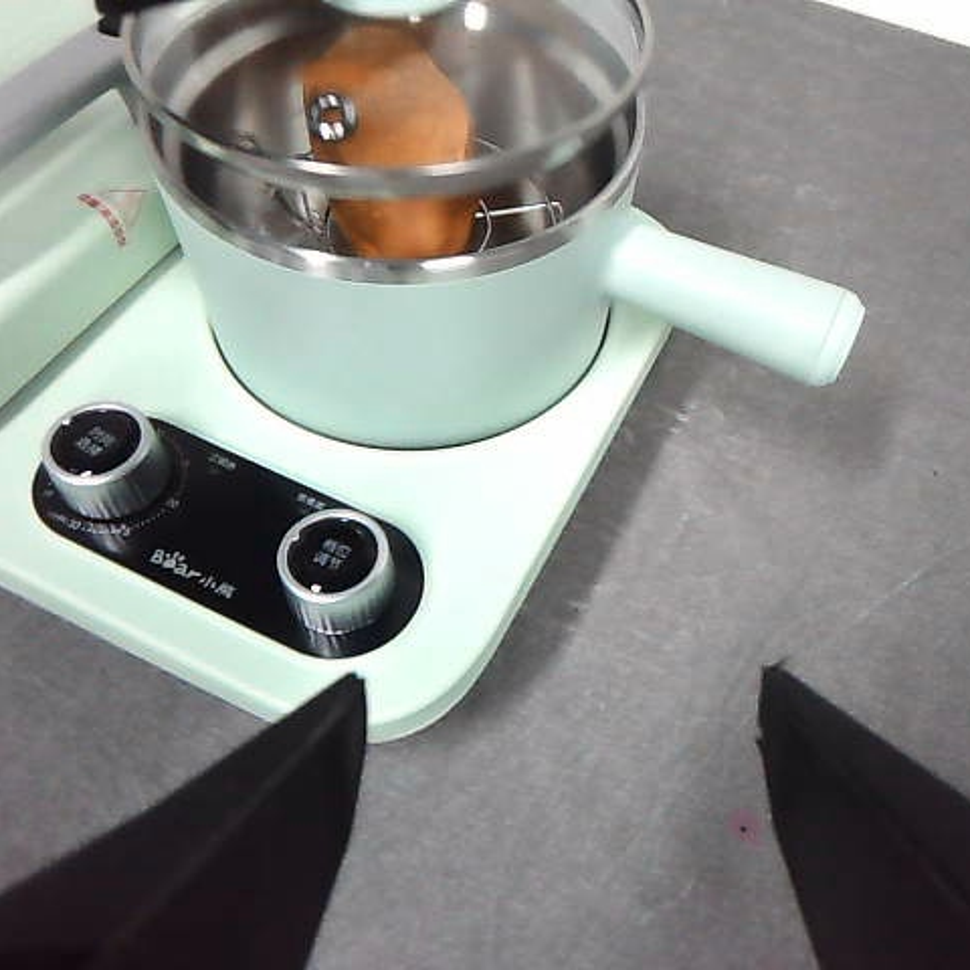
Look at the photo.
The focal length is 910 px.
Prompt: Is the potato located at (395,142) less than 30 cm away from the gripper tips or not?
1. No 2. Yes
Response: 2.

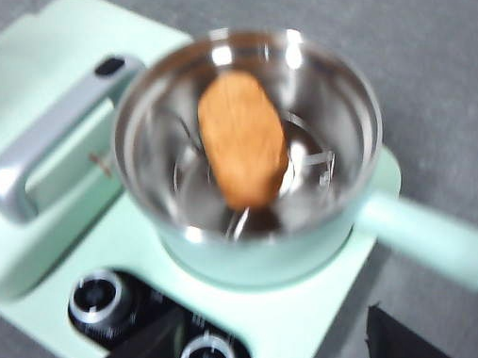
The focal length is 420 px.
Prompt: Is the steamer located at (266,252) less than 20 cm away from the gripper tips or not?
1. No 2. Yes
Response: 2.

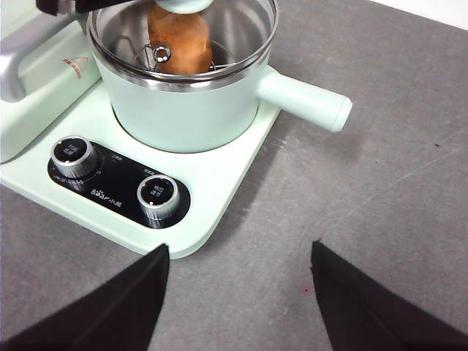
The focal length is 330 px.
Prompt: Is the orange-brown potato less than 50 cm away from the gripper tips or not?
1. No 2. Yes
Response: 2.

